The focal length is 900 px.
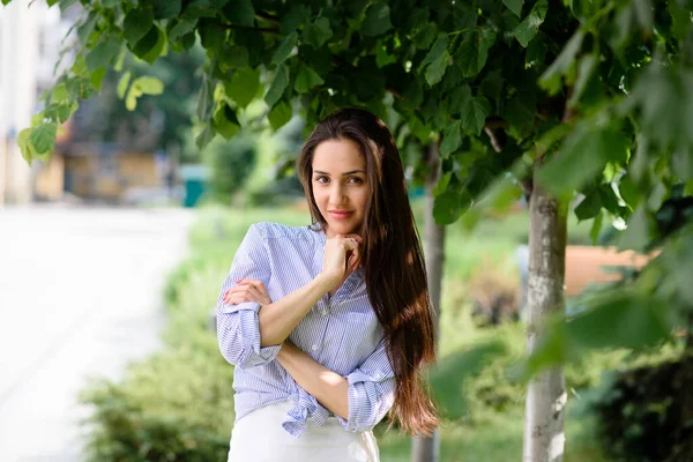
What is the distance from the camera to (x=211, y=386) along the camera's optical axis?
570 cm

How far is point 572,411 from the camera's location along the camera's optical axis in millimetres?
5363

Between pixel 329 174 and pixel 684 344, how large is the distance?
3.49m

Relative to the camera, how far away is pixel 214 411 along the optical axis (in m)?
5.43

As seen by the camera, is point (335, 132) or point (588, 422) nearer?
point (335, 132)

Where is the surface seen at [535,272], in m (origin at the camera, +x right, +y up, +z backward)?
(0.52, -0.11, -2.45)

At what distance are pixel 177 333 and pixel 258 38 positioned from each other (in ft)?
17.7

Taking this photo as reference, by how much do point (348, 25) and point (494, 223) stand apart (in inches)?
52.1

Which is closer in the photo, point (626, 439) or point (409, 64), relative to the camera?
point (409, 64)

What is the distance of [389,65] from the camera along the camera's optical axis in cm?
246

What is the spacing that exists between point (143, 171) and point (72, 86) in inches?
1890

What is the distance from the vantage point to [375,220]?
6.66 feet

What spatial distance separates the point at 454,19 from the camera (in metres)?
2.10

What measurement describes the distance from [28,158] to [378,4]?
1017 mm

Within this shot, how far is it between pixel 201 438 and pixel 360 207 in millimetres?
3251

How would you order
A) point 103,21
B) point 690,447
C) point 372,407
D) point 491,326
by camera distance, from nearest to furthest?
point 372,407, point 103,21, point 690,447, point 491,326

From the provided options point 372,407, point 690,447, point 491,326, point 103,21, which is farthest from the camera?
point 491,326

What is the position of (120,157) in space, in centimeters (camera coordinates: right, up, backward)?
(-1233, 400, -4900)

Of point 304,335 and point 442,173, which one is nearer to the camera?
point 304,335

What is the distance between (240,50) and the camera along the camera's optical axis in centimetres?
228

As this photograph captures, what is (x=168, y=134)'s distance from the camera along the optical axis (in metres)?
48.6

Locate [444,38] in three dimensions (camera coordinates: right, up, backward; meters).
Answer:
(0.21, 0.42, -1.97)

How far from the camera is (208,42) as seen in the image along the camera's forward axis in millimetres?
2221
